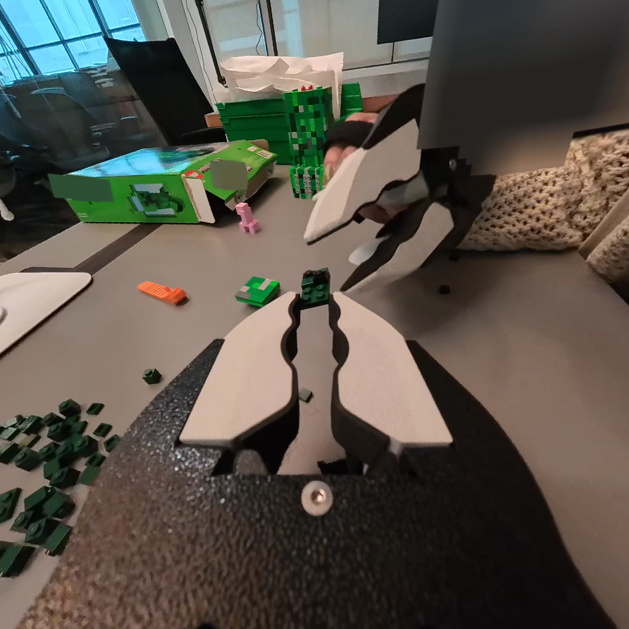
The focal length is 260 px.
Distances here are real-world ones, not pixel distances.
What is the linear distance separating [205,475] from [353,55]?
173.31 inches

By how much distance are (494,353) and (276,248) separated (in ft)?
0.87

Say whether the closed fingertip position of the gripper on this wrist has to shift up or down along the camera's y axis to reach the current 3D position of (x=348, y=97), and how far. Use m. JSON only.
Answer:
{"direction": "up", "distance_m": 0.536}

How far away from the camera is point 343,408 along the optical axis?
0.233ft

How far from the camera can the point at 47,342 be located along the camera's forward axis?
25.8 cm

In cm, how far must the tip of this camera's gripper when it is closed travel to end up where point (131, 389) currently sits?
17.1

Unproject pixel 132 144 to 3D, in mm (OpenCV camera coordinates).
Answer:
(-2063, -1925, 2991)

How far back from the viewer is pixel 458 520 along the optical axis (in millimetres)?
47

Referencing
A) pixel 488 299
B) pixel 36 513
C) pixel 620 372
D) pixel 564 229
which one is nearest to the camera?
pixel 36 513

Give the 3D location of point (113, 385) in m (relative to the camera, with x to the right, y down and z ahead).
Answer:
(-0.161, 0.057, 0.211)

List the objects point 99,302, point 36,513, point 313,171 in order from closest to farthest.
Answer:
point 36,513
point 99,302
point 313,171

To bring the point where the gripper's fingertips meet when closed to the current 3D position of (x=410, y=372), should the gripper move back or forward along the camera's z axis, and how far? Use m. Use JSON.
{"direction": "back", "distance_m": 0.062}

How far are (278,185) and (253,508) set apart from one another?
0.58m

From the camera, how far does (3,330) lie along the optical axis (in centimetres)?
27.4

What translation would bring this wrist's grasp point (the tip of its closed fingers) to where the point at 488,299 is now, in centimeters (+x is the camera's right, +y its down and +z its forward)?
(15.6, -0.4, 9.3)

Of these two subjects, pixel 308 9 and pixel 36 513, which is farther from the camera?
pixel 308 9

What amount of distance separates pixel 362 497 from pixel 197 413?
1.76 inches

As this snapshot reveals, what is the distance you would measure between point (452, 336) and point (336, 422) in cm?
17.3

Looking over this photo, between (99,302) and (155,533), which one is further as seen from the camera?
(99,302)

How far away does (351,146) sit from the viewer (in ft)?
0.57

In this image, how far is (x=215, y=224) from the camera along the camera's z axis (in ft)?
1.39

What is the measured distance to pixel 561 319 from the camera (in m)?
0.21

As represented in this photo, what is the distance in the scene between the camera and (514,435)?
0.15 meters

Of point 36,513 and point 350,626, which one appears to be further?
point 36,513

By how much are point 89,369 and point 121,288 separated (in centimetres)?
12.3

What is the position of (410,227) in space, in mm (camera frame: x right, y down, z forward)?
(61, -55, 168)

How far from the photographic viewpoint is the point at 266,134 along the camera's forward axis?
61.3 cm
